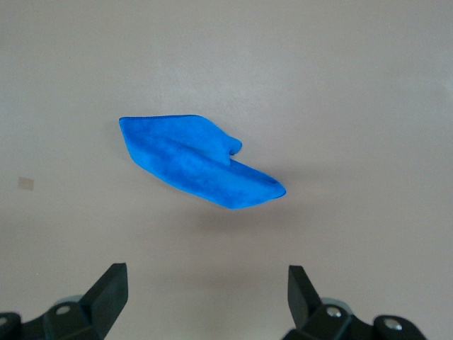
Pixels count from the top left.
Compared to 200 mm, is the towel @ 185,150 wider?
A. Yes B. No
B. No

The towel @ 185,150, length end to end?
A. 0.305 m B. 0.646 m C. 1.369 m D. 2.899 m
A. 0.305 m

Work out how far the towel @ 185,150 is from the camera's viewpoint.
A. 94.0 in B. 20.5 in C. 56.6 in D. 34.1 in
B. 20.5 in

